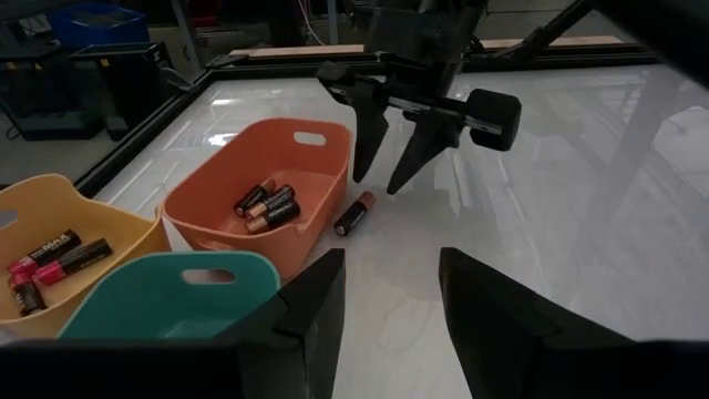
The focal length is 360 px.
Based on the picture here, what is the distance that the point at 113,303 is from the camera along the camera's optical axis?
0.200 meters

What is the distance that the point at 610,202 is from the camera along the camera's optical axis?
1.041 feet

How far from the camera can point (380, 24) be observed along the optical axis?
10.33 inches

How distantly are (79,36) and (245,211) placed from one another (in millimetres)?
3403

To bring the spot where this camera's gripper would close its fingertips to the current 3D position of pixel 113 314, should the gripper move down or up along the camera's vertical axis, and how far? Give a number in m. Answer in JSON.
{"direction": "down", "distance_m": 0.043}

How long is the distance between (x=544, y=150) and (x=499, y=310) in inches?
14.71

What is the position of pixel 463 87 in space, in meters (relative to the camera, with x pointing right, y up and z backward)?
(0.158, 0.173, -0.531)

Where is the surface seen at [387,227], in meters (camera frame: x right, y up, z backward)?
(0.026, -0.021, -0.310)

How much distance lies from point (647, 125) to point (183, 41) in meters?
3.562

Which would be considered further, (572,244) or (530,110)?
(530,110)

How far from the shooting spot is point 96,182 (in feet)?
1.233

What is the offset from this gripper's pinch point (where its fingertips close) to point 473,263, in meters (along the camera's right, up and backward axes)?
(0.020, 0.004, 0.017)

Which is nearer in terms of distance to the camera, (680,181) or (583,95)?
(680,181)

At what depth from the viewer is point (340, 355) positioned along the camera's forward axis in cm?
22.3

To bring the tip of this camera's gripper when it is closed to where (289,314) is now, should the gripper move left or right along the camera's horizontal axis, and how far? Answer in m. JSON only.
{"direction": "left", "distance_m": 0.023}

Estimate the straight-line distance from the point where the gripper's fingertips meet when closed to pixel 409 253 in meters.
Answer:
0.180

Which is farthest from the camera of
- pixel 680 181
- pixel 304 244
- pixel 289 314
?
pixel 680 181

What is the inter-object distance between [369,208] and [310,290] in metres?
0.254

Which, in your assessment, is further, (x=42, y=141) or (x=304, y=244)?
(x=42, y=141)

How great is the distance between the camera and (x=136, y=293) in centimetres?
21.1

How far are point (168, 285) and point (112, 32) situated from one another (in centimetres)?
321.6

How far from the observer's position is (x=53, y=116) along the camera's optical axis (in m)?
2.343

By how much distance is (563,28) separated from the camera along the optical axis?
531mm

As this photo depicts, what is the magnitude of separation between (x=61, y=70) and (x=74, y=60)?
15.7 centimetres

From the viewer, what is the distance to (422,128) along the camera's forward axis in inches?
11.81

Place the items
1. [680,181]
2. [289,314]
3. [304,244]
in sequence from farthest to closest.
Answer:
[680,181], [304,244], [289,314]

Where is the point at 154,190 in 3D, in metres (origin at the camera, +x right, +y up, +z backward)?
(-0.212, 0.014, -0.373)
